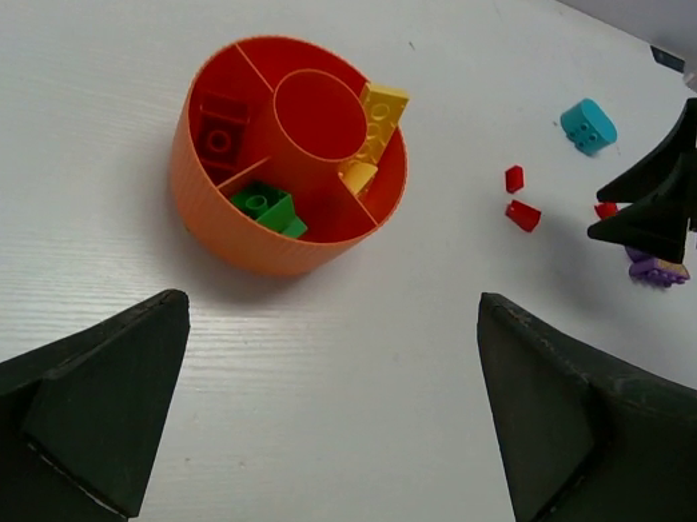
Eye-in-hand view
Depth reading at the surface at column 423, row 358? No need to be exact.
43 cm
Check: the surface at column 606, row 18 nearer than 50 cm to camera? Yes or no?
no
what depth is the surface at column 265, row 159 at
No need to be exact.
31 cm
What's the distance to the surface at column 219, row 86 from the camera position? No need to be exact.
33 cm
